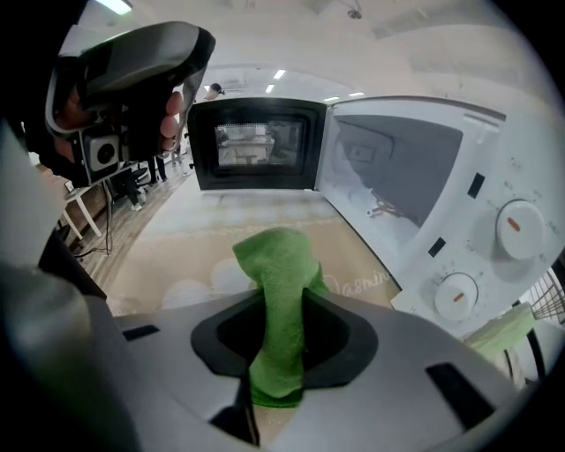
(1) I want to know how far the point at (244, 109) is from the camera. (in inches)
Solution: 9.7 inches
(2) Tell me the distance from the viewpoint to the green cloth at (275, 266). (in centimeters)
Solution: 9.9 centimeters
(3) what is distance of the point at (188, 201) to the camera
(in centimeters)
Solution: 32.7 centimeters
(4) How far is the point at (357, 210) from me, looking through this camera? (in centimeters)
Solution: 25.8 centimeters
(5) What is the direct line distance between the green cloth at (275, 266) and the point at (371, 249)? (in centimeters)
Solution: 21.9 centimeters
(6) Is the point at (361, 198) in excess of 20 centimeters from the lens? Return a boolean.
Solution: true
